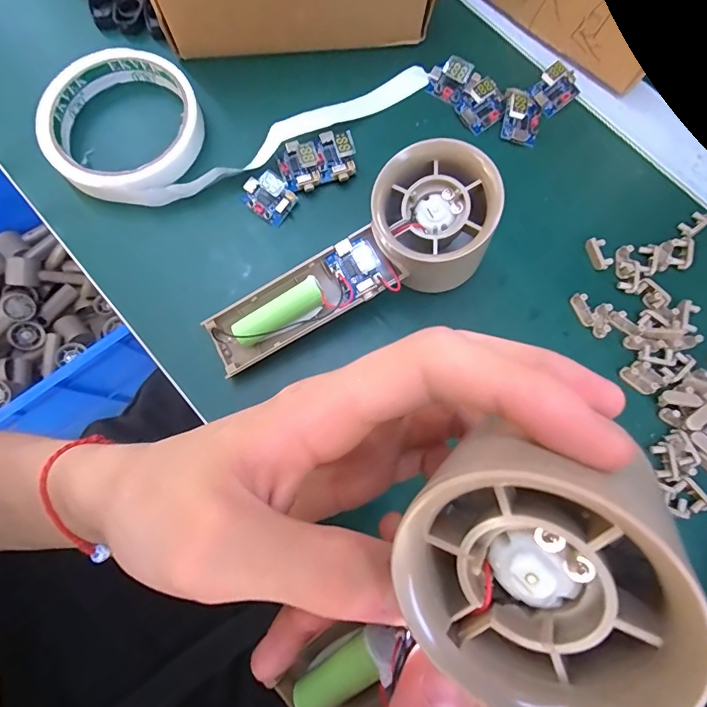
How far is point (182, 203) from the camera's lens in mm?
254

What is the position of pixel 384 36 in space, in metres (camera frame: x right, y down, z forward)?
(0.020, -0.201, 0.268)

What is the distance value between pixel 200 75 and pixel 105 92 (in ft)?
0.199

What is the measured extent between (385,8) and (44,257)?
89.4 cm

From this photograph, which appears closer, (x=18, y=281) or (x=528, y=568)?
(x=528, y=568)

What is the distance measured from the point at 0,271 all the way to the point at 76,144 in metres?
0.791

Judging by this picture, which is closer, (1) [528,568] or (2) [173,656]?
(1) [528,568]

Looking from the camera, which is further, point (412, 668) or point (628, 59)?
point (628, 59)

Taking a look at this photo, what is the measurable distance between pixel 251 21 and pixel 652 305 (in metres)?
0.287

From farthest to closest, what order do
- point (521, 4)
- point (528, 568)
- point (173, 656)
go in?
point (173, 656) > point (521, 4) > point (528, 568)

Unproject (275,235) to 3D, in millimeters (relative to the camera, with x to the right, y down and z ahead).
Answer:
(-47, -71, 253)

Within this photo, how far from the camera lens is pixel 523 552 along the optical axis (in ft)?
0.309

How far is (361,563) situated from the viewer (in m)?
0.107

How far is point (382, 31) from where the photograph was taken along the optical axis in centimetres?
26.5

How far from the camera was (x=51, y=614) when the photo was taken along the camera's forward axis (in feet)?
0.944

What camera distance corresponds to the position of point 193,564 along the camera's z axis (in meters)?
0.100

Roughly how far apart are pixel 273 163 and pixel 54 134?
0.129m

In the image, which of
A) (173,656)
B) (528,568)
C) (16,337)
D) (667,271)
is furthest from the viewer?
(16,337)

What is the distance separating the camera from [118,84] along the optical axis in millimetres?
270

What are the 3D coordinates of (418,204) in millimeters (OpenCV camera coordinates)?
(31, -72, 203)

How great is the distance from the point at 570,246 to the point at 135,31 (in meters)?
0.310

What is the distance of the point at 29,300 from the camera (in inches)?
32.11

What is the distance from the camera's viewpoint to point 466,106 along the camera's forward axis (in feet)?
0.866
